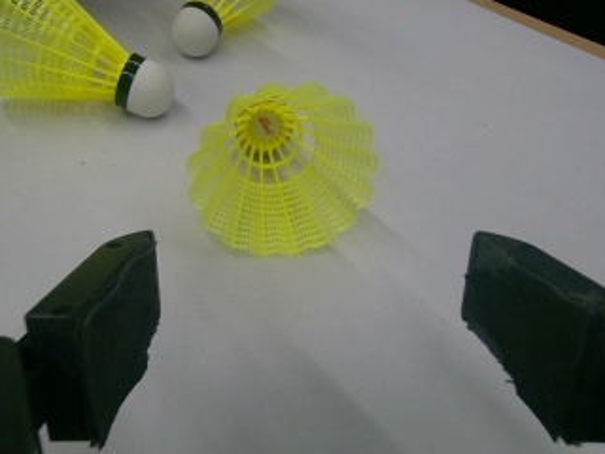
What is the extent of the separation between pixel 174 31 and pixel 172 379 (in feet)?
0.675

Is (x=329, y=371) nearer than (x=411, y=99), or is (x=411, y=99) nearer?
(x=329, y=371)

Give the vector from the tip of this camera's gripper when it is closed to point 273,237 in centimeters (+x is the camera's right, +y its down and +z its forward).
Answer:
(-1.3, -0.2, 4.8)

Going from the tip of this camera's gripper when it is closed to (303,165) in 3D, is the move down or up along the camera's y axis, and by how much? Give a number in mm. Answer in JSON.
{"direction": "up", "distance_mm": 33}

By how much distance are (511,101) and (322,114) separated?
178mm

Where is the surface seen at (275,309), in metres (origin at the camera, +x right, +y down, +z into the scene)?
(-0.010, 0.029, 0.143)

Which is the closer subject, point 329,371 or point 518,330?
point 518,330

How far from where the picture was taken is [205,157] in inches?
5.50

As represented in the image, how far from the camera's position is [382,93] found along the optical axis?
0.829ft

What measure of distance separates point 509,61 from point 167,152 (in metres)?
0.263

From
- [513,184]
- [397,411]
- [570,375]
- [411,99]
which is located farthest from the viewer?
[411,99]

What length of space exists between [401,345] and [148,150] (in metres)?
0.138

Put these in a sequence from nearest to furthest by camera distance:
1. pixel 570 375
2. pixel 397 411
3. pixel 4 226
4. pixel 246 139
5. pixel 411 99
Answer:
pixel 570 375 → pixel 397 411 → pixel 4 226 → pixel 246 139 → pixel 411 99

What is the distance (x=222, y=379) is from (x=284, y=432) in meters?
0.024

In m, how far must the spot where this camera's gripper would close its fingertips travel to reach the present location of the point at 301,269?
0.045

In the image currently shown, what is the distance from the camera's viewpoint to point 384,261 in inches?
6.51

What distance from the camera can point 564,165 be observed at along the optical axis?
0.230 metres

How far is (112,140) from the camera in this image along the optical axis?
0.187 m

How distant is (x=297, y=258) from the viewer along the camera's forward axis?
159mm

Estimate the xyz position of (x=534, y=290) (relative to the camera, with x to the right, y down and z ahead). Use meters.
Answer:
(0.041, 0.011, 0.075)

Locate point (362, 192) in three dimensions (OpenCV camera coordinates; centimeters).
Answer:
(2.2, -1.3, 15.3)

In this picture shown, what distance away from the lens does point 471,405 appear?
13.2cm

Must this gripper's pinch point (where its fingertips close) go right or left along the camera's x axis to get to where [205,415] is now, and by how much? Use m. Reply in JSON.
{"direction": "left", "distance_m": 0.029}

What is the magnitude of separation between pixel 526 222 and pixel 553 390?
139 mm

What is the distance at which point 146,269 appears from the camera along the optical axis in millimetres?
84

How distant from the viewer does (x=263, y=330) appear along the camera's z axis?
0.450ft

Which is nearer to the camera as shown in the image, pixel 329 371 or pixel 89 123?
pixel 329 371
